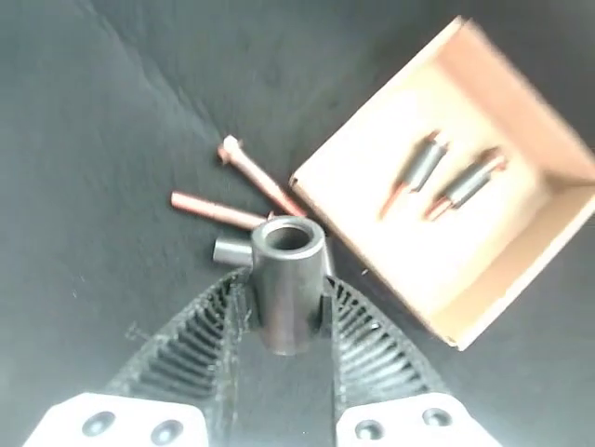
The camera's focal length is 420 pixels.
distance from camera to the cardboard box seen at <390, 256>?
29.8 cm
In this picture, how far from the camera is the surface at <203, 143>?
30.3 cm
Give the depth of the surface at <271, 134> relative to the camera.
31.0 cm
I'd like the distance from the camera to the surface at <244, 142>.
30.7 cm
